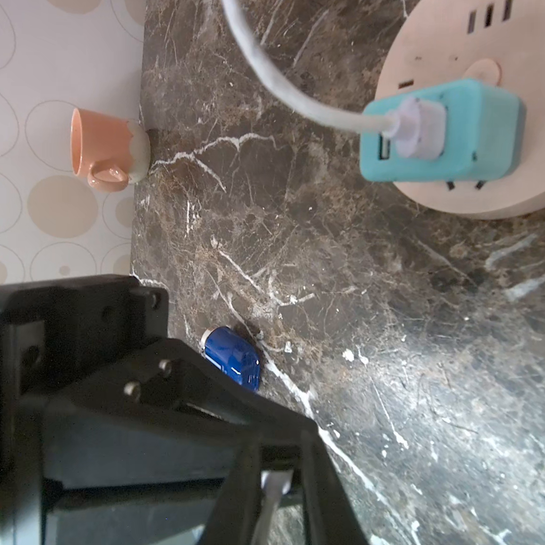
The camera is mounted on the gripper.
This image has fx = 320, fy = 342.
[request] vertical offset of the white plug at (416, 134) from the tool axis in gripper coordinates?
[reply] 8.1 centimetres up.
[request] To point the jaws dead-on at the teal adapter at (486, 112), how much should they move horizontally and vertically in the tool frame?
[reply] 5.7 centimetres to the right / 8.6 centimetres up.
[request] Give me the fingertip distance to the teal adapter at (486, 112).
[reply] 10.9 centimetres.
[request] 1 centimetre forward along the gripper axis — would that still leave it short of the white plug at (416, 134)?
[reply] Yes.
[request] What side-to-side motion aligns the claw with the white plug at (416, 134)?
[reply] 3.4 centimetres to the right.
